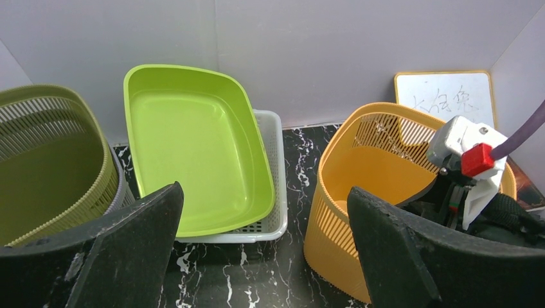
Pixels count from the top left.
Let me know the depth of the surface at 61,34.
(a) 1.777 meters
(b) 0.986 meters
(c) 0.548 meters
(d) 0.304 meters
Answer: (c)
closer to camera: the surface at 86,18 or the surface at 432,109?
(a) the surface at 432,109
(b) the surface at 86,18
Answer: (b)
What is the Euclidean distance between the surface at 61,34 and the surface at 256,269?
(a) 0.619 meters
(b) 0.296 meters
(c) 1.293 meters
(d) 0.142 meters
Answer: (a)
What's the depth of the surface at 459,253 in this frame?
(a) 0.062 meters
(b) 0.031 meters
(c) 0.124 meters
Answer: (a)
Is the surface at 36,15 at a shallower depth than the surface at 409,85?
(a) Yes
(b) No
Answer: (a)
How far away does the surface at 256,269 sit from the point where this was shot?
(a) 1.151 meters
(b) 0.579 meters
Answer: (b)
